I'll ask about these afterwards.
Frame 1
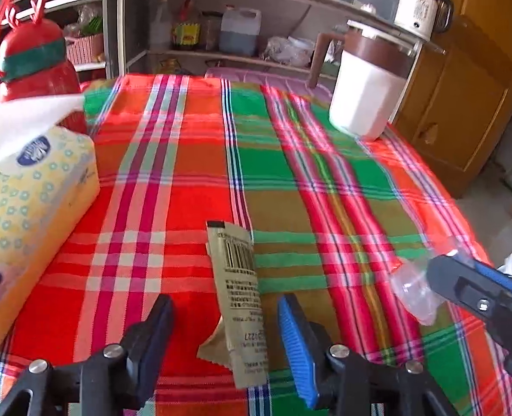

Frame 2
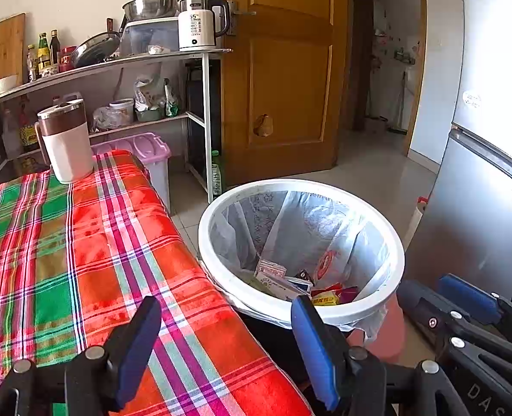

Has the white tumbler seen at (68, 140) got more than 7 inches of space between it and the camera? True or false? True
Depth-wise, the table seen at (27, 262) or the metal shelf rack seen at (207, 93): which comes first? table
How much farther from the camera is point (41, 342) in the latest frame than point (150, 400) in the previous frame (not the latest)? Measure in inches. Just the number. 2.3
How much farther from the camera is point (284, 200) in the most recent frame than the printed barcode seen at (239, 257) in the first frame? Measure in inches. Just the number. 10.8
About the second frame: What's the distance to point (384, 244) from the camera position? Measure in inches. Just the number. 12.1
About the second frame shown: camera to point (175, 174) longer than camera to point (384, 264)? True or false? True
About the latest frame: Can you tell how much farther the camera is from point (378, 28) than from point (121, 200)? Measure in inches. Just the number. 82.5
